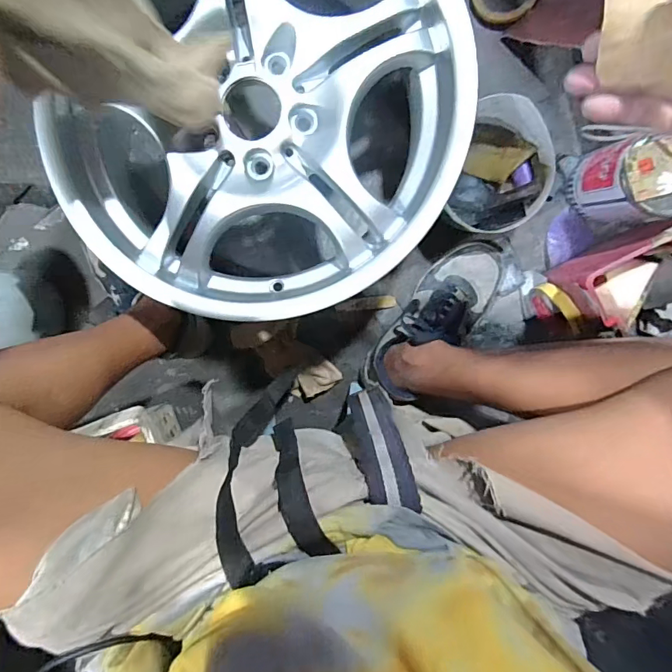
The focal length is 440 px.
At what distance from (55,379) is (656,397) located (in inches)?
20.03

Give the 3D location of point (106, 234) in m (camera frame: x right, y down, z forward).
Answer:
(-0.265, -0.118, 0.474)

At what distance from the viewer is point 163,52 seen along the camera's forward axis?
1.405 feet

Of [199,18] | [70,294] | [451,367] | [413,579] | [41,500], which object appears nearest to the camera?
[413,579]

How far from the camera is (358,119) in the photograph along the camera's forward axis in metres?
0.63

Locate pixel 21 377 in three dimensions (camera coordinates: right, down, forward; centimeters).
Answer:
(-28.4, 3.7, 37.1)

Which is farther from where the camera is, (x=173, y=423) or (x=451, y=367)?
(x=173, y=423)

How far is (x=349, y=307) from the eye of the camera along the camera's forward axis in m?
0.69

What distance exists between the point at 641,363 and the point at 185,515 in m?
0.41

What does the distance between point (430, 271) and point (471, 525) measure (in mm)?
370

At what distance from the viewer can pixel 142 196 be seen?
27.04 inches

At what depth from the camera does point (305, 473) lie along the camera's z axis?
0.39 meters

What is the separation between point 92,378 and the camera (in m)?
0.44

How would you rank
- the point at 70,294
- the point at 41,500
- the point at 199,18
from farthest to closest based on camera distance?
1. the point at 70,294
2. the point at 199,18
3. the point at 41,500

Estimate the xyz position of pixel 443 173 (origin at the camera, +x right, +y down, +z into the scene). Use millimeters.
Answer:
(111, -175, 477)

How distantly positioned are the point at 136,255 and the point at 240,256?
203mm

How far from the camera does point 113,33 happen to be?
32.6 cm

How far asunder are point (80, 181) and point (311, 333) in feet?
1.30

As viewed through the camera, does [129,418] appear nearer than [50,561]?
No

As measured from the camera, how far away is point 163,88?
1.276 feet

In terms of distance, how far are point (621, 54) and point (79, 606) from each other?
514 millimetres

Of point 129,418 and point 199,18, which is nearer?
point 199,18

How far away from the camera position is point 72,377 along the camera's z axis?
16.40 inches
